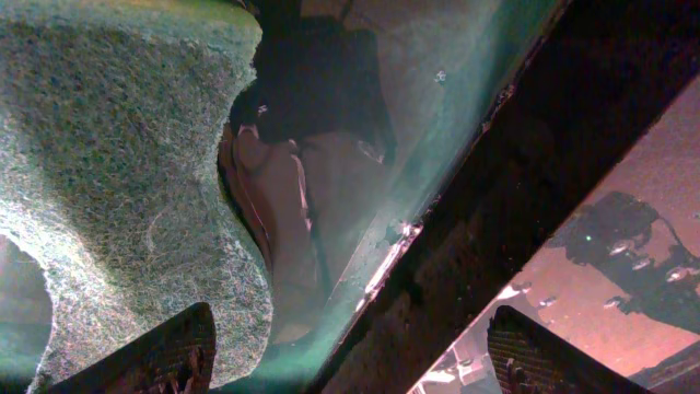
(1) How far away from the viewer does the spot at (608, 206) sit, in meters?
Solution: About 0.160 m.
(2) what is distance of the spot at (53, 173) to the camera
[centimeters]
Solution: About 9.3 cm.
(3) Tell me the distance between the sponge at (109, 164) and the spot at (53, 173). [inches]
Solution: About 0.6 in.
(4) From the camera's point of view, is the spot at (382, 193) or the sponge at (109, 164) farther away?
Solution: The spot at (382, 193).
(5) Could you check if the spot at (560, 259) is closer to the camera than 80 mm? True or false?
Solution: False.
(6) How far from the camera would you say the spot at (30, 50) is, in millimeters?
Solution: About 77 mm.
